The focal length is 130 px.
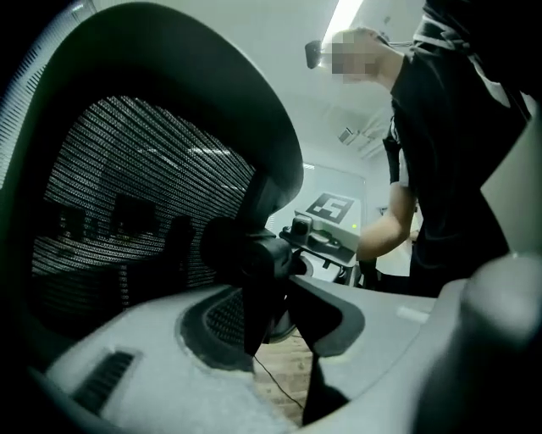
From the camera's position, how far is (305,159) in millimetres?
2222

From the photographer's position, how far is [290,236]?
0.18 meters
